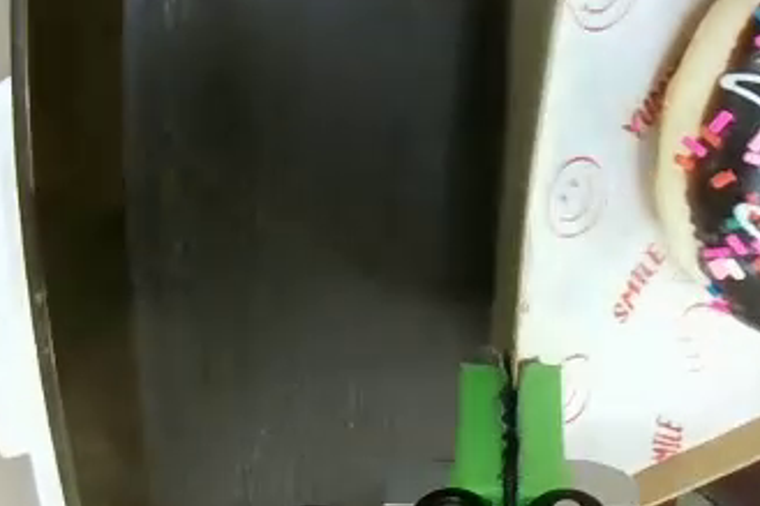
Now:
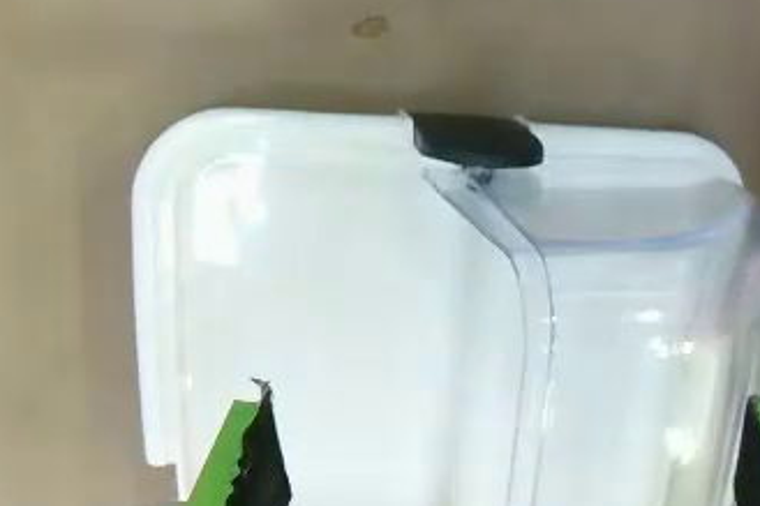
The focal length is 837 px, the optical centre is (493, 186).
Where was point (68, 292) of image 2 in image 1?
out of view
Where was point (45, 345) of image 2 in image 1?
out of view
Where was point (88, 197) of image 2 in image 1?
out of view
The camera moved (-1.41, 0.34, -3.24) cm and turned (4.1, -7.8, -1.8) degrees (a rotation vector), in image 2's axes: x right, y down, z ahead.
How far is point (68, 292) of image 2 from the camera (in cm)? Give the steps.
In image 1: out of view, so can't triangulate
Estimated depth ≈ 37.9 cm
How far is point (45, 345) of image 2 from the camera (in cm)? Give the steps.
In image 1: out of view, so can't triangulate
Estimated depth ≈ 38.2 cm
